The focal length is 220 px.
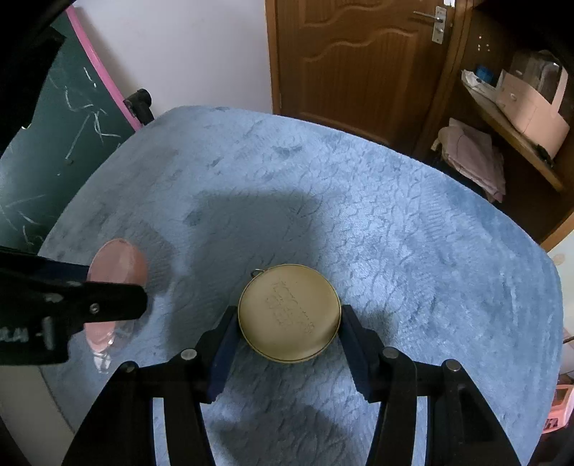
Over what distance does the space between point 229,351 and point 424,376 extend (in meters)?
0.084

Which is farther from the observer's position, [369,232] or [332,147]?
[332,147]

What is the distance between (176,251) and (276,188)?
0.092 meters

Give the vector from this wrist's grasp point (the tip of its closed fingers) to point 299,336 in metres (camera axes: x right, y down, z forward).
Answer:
(0.003, 0.005, -0.025)

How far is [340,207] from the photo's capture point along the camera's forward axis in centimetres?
16.1

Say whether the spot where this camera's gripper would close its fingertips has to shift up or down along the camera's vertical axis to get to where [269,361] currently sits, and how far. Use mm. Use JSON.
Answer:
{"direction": "down", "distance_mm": 24}

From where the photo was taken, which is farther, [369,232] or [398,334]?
[369,232]

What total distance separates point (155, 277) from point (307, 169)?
0.150 m

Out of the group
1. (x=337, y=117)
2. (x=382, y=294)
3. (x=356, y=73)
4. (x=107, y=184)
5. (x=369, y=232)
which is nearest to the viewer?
(x=382, y=294)

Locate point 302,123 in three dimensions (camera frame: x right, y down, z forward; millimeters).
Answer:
(14, -147, 220)

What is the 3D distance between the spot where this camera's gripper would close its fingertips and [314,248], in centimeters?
4.5

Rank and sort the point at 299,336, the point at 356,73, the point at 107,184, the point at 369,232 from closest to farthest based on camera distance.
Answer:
the point at 299,336
the point at 369,232
the point at 107,184
the point at 356,73

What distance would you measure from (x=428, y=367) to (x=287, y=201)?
0.141m

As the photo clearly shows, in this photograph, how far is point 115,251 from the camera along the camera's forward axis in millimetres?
105

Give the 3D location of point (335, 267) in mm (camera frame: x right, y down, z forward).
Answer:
(28, 9, 138)

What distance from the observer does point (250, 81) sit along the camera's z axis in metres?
0.860

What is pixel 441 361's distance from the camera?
0.105 m

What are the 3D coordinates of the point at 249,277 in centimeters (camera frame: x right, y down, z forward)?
(-2.6, 1.5, 13.7)

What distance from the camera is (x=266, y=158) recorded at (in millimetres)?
190

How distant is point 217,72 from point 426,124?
3.137ft

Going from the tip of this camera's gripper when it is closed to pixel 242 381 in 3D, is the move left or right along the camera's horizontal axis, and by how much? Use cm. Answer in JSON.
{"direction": "left", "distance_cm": 2.8}

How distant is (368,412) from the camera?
95 mm

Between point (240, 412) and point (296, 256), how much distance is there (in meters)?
0.103

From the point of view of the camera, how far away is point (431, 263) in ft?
0.449

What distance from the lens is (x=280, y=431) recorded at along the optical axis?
9.3 centimetres

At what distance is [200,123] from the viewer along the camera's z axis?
9.27 inches

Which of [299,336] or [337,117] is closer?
[299,336]
